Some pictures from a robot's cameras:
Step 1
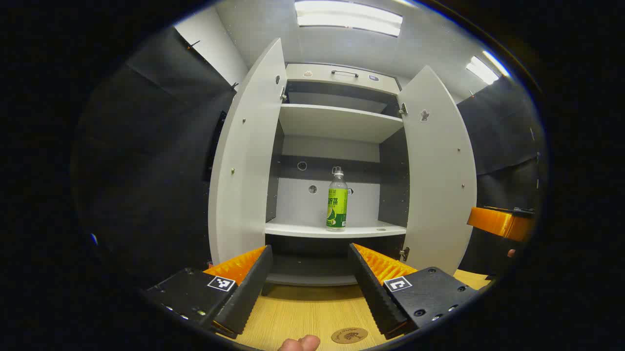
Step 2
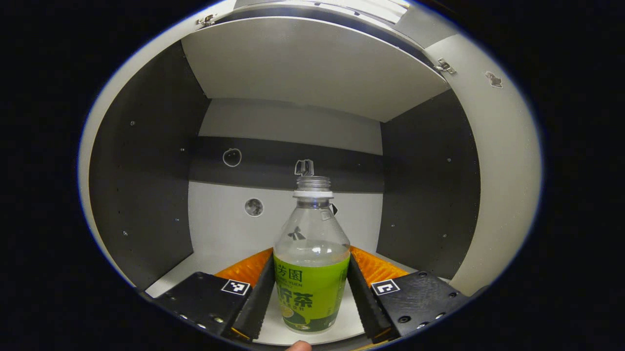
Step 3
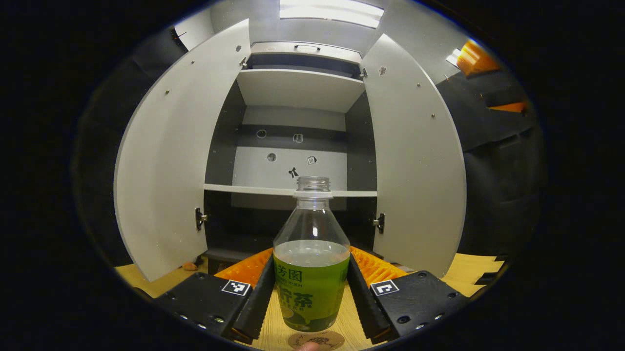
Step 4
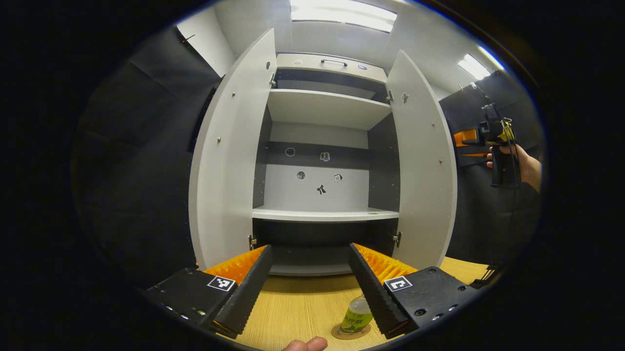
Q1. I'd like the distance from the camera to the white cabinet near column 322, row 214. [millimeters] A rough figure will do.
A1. around 441 mm

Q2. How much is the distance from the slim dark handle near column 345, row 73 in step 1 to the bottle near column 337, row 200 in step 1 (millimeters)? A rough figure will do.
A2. around 553 mm

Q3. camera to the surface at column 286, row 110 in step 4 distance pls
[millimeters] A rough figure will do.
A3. around 555 mm

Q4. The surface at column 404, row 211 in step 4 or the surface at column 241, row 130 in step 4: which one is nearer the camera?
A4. the surface at column 241, row 130 in step 4

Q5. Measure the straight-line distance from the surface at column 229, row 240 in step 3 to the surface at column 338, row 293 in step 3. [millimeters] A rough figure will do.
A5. around 468 mm

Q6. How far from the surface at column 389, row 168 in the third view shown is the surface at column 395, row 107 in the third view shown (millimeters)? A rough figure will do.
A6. around 178 mm

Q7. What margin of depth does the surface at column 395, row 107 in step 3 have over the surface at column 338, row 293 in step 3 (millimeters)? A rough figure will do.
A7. around 230 mm

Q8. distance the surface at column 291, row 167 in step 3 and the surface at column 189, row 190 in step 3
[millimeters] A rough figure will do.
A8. around 422 mm

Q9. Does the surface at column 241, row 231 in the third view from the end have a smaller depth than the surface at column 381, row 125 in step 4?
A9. yes

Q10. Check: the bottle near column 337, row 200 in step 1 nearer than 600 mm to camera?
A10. yes

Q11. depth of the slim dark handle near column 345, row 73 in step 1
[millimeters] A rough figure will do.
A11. around 491 mm

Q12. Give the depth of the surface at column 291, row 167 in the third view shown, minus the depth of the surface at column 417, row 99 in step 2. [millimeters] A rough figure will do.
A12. 381 mm

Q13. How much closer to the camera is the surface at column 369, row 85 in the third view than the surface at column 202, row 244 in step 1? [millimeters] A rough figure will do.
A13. 266 mm

